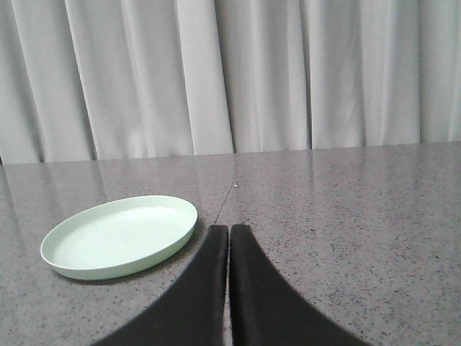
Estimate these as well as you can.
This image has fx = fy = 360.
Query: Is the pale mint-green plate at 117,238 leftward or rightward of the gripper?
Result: Left, that's it.
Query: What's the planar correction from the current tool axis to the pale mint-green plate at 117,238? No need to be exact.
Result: It's 5 in left and 7 in down.
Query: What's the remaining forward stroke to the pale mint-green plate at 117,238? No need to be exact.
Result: 11 in ahead.
